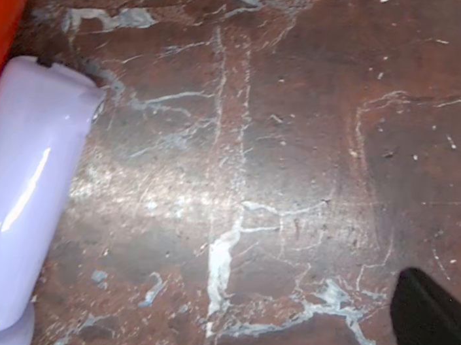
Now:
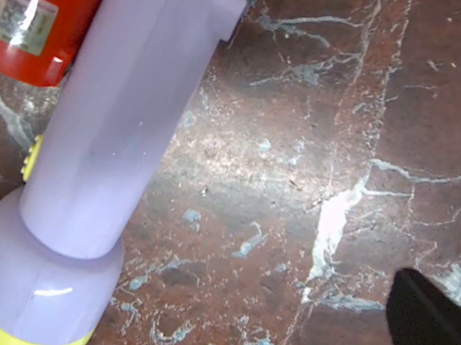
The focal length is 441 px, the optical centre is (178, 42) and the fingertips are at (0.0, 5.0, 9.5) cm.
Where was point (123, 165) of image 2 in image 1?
[17, 246]
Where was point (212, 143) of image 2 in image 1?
[107, 210]
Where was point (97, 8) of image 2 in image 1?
out of view
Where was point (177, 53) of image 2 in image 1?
[45, 149]
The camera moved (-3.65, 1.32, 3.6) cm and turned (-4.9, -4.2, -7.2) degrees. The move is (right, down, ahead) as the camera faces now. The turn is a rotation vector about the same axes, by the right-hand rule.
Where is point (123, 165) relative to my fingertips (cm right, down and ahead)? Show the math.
Same point in image 1: (17, 246)
Lens distortion: small
Without the rotation = (17, 246) rotated by (4.9, 4.2, 7.2) degrees = (37, 179)
Shift in x = 37 - 123 = -86 px
Pixels from centre = 37 - 178 = -141 px
Depth = (focal length · move right - pixels from centre · move ahead) / shift = (441 · (-3.65) - (-141) · 3.6) / (-86) = (-1609.65 - (-507.6)) / (-86) = -1102.05 / (-86) = 12.8 cm
Right of the camera ≈ -1.6 cm
Down from the camera ≈ 3.3 cm
Offset = (right, down, depth) - fingertips = (-1.6, 3.3, 12.8) - (0.0, 5.0, 9.5) = (-1.6, -1.7, 3.3) cm
Would the fingertips close on that exact spot? no
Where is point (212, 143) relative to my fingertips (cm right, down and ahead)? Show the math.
Same point in image 1: (107, 210)
Lens distortion: small
Without the rotation = (107, 210) rotated by (4.9, 4.2, 7.2) degrees = (124, 159)
Shift in x = 124 - 212 = -88 px
Pixels from centre = 124 - 178 = -54 px
Depth = (focal length · move right - pixels from centre · move ahead) / shift = (441 · (-3.65) - (-54) · 3.6) / (-88) = (-1609.65 - (-194.4)) / (-88) = -1415.25 / (-88) = 16.1 cm
Right of the camera ≈ 1.3 cm
Down from the camera ≈ 3.4 cm
Offset = (right, down, depth) - fingertips = (1.3, 3.4, 16.1) - (0.0, 5.0, 9.5) = (1.3, -1.6, 6.6) cm
Would the fingertips close on that exact spot? no
